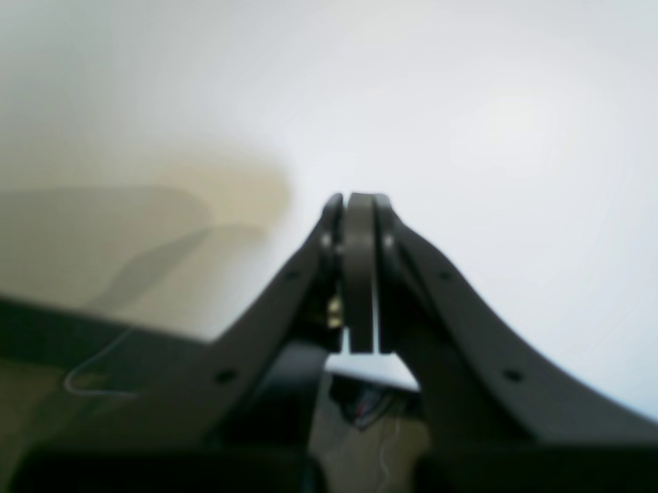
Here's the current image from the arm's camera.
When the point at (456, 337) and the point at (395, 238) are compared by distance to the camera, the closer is the point at (456, 337).
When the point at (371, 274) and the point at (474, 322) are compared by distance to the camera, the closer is the point at (474, 322).
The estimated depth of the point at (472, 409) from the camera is 60 millimeters.
